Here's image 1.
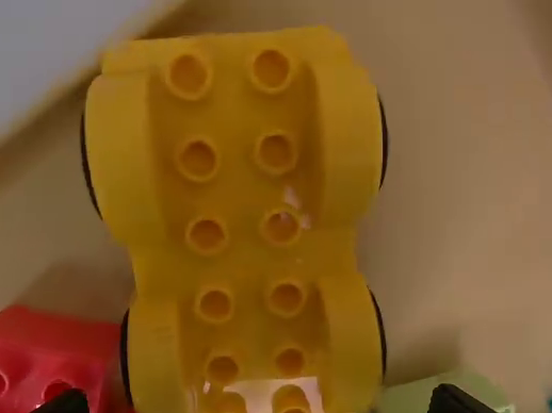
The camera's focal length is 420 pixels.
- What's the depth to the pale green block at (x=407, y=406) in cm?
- 12.0 centimetres
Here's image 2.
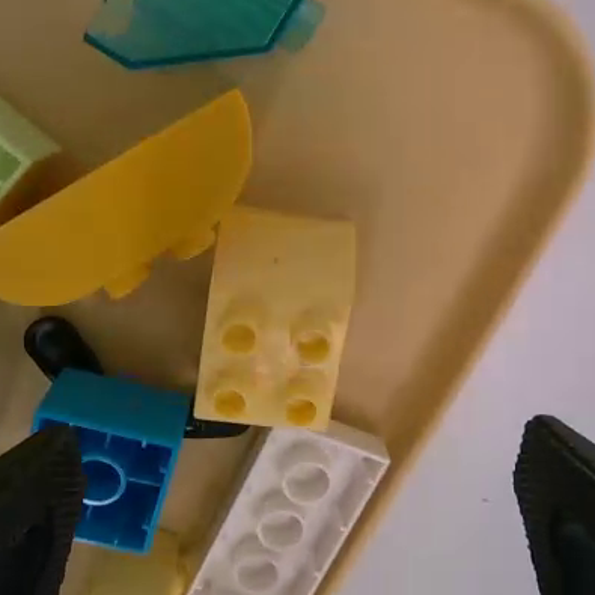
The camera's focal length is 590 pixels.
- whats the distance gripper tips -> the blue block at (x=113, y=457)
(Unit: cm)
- 5.7 centimetres
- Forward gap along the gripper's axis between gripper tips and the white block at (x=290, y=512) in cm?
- 3.9 centimetres
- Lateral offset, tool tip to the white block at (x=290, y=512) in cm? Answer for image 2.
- 0.3 centimetres left
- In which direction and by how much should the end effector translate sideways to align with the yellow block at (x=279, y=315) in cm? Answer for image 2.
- 0.5 centimetres left
